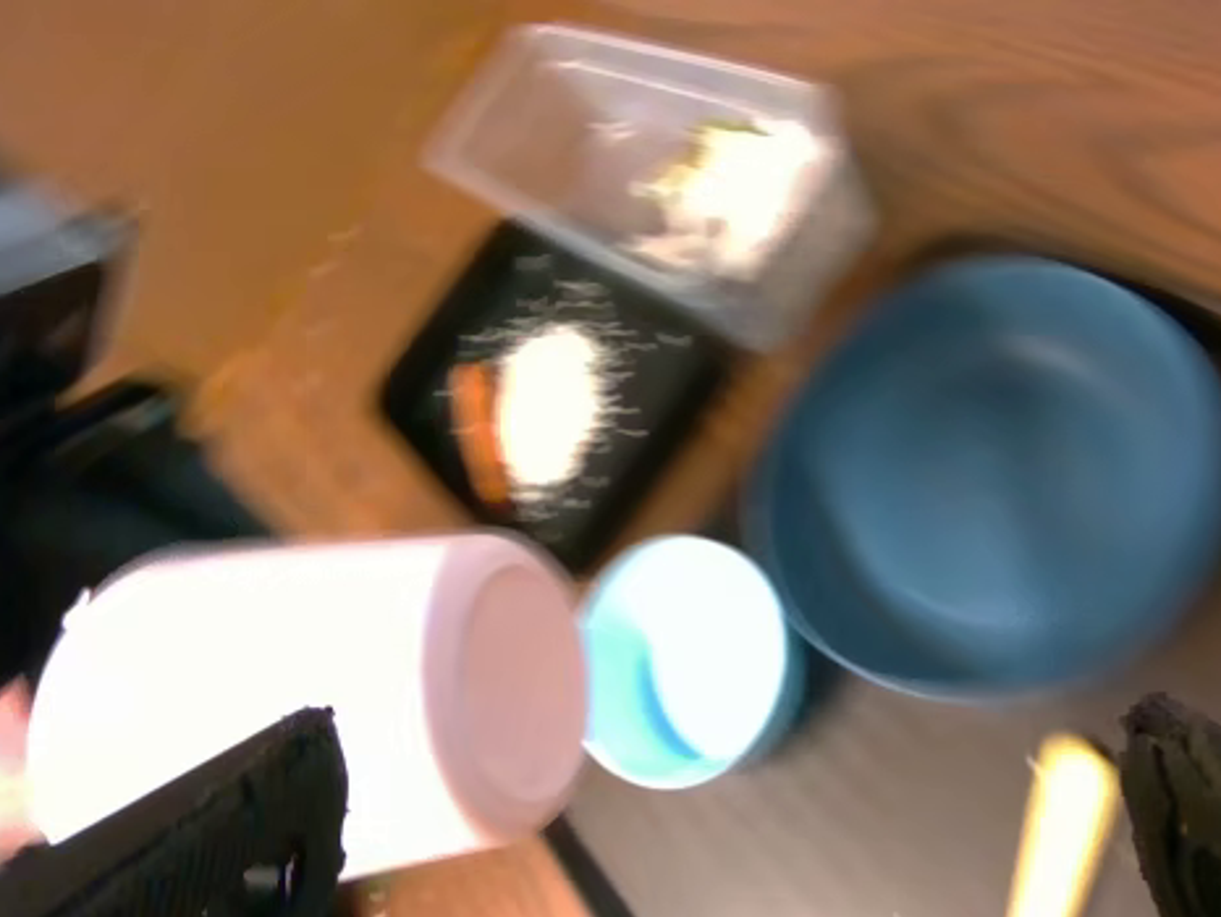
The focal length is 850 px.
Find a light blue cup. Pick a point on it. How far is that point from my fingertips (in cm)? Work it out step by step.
Where the fingertips would meet: pixel (716, 780), depth: about 9.5 cm
Light blue cup: pixel (693, 651), depth: about 45.9 cm
Forward = object depth - fingertip depth = 45.9 - 9.5 = 36.4 cm
Right of the fingertips: about -1.3 cm
Down from the fingertips: about 6.4 cm
Straight-line distance = sqrt(forward^2 + right^2 + down^2) = sqrt(36.4^2 + (-1.3)^2 + 6.4^2) = 37.0 cm
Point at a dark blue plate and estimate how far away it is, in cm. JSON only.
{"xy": [991, 509], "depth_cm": 40.5}
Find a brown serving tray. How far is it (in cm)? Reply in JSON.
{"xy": [845, 842], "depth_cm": 38.3}
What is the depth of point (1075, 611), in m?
0.360
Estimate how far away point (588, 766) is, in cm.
47.2
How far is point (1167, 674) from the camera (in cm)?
34.1
